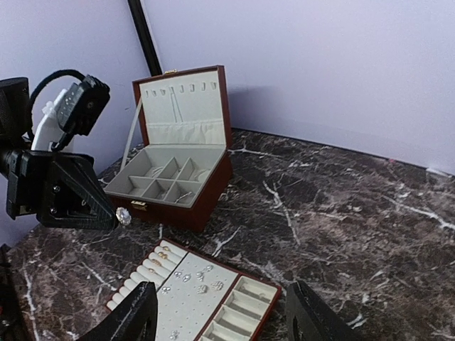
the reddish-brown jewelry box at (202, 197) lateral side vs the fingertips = left
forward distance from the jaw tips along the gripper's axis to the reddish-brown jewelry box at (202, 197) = 0.29 meters
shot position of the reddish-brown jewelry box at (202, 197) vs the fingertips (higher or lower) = higher
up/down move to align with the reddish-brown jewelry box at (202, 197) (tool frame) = 0.13 meters down
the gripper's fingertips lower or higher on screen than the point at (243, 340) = higher
